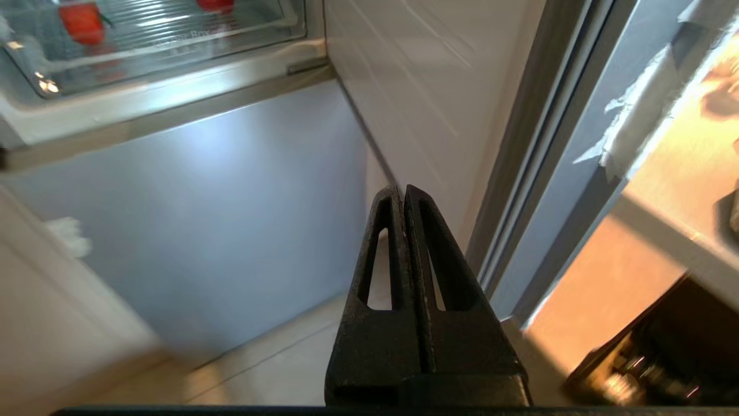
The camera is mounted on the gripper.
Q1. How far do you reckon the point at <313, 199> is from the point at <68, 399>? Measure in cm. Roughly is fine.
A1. 88cm

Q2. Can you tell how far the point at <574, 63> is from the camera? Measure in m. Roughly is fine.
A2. 0.17m

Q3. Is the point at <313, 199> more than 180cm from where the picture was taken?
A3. No

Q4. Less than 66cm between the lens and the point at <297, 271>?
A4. No

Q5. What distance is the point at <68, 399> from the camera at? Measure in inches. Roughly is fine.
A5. 40in

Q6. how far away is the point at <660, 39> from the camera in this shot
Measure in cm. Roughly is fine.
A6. 16cm

